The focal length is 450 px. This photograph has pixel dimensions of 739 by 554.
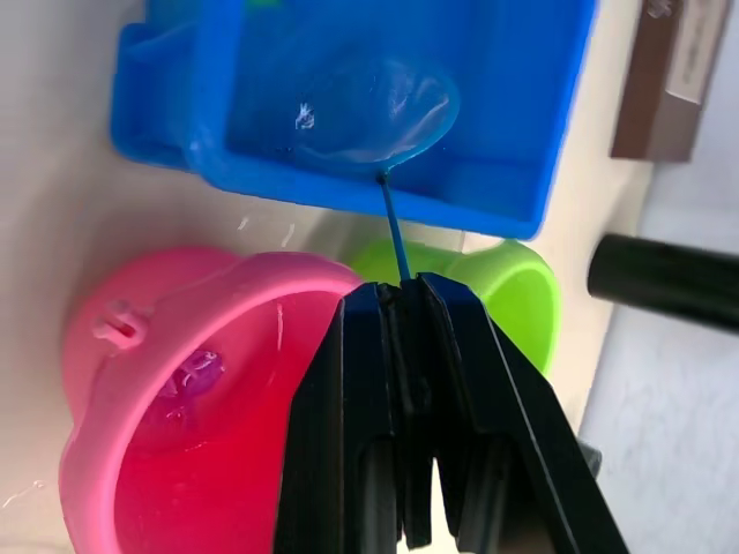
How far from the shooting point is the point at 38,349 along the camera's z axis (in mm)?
161

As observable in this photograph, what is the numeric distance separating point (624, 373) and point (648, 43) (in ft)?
1.29

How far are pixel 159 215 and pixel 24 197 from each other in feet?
0.14

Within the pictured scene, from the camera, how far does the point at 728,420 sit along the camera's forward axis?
545 millimetres

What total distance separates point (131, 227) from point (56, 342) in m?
0.05

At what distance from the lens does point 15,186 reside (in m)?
0.15

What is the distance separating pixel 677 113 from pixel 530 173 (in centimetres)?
34.0

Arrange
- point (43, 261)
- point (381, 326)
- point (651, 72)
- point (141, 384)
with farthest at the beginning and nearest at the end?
point (651, 72), point (43, 261), point (141, 384), point (381, 326)

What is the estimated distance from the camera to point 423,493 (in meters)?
0.07

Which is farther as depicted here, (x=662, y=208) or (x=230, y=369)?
(x=662, y=208)

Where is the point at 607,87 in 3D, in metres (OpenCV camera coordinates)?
(0.225, -0.177, 0.421)

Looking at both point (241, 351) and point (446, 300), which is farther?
point (241, 351)

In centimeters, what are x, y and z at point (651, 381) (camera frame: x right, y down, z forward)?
(37.0, 14.0, 58.4)

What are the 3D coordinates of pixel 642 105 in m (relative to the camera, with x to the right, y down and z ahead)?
(0.270, -0.167, 0.441)

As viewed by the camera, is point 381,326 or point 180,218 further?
point 180,218

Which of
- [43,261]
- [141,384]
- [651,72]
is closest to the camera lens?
[141,384]

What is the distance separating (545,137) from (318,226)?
0.13 m

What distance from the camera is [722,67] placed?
1.627ft

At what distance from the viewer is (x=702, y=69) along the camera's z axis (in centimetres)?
47.1

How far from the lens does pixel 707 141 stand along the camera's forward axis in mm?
520

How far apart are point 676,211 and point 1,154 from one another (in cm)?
64.1

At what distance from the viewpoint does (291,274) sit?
5.01 inches

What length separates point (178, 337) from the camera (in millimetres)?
107
